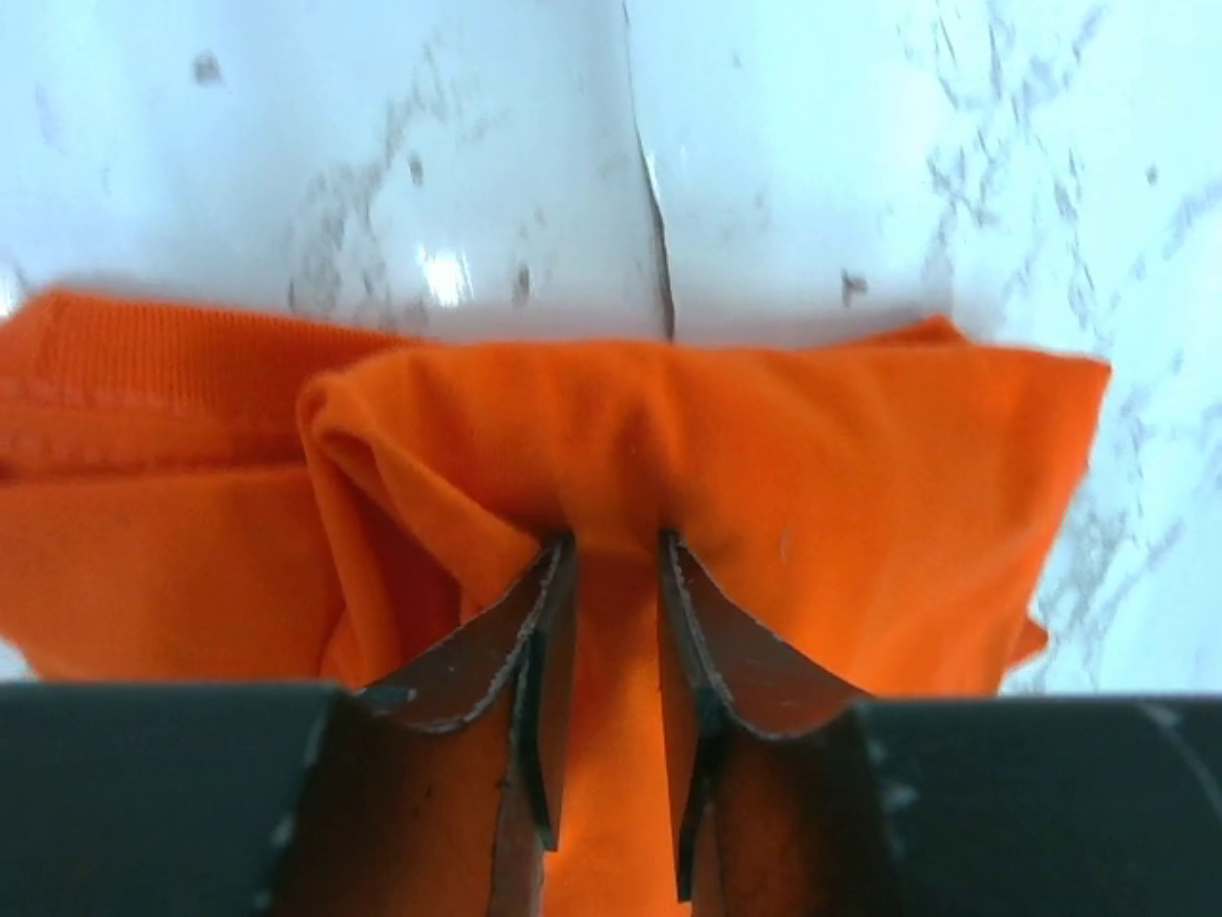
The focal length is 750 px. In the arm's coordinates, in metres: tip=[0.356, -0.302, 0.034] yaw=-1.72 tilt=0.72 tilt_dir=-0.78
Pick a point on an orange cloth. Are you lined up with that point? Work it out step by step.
Orange cloth: at (243, 495)
Going straight down, the gripper lands at: (613, 554)
Gap right in the picture ≈ -0.064 m
Gap up in the picture ≈ 0.021 m
Picture right, in the arm's axes = (cos(yaw), sin(yaw)) = (cos(-1.72), sin(-1.72)) = (-0.149, -0.989)
Picture up, in the arm's axes = (-sin(yaw), cos(yaw)) = (0.989, -0.149)
Move = gap right · picture right + gap up · picture up = -0.064 · (-0.149, -0.989) + 0.021 · (0.989, -0.149) = (0.030, 0.060) m
Target = tip + move = (0.356, -0.302) + (0.030, 0.060) = (0.386, -0.242) m
Distance to move = √(0.030² + 0.060²) = 0.067 m
Lined up (within 0.02 m)? 0.067 ≥ 0.02, so no
